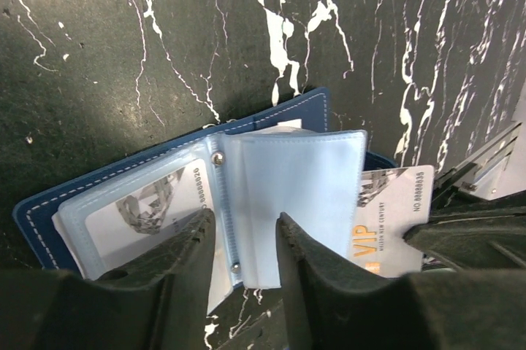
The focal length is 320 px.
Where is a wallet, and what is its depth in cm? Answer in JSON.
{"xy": [234, 169], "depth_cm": 14.6}
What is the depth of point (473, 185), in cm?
45.5
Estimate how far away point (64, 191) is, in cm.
11.0
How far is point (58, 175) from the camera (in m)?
0.110
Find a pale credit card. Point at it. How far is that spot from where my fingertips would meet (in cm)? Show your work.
Where the fingertips would meet: pixel (243, 215), depth ≈ 14.9 cm
Pale credit card: pixel (392, 207), depth ≈ 15.4 cm
Forward = object depth - fingertip depth = 15.4 - 14.9 = 0.5 cm
Right of the fingertips ≈ 7.3 cm
Down from the fingertips ≈ -0.3 cm
Straight-line distance = sqrt(forward^2 + right^2 + down^2) = sqrt(0.5^2 + 7.3^2 + (-0.3)^2) = 7.3 cm
